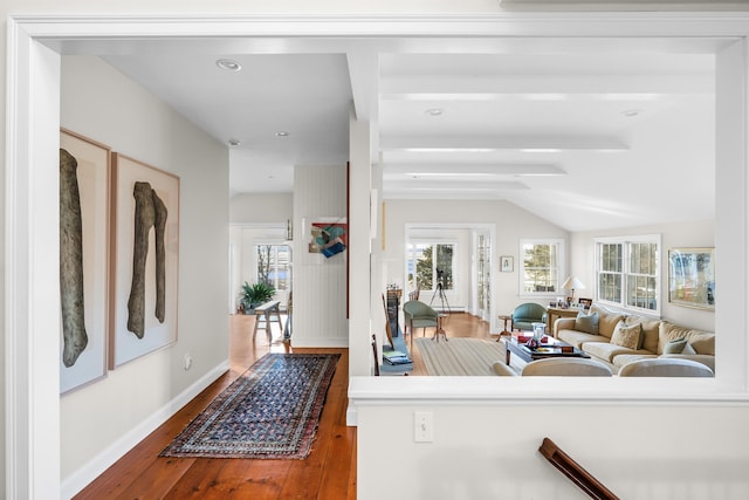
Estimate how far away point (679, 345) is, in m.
4.36
